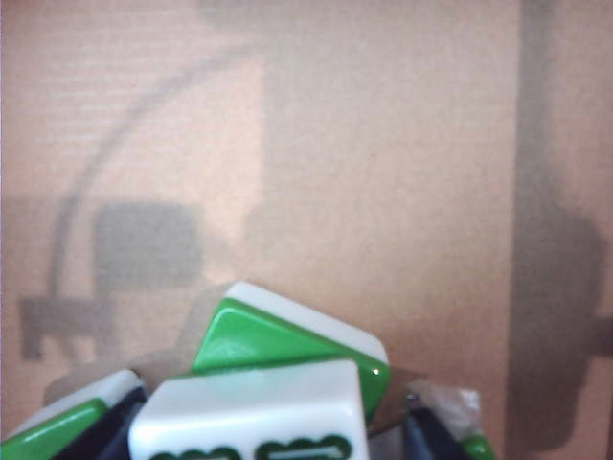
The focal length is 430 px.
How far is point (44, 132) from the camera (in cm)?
11.6
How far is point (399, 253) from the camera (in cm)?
11.7
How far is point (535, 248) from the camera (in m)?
0.115
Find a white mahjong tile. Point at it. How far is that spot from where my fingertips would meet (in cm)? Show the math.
Where the fingertips would meet: pixel (272, 405), depth: about 9.5 cm
White mahjong tile: pixel (251, 413), depth: about 7.8 cm
Forward = object depth - fingertip depth = 7.8 - 9.5 = -1.7 cm
Right of the fingertips: about -0.2 cm
Down from the fingertips: about -0.5 cm
Total distance = sqrt(forward^2 + right^2 + down^2) = sqrt((-1.7)^2 + (-0.2)^2 + (-0.5)^2) = 1.8 cm
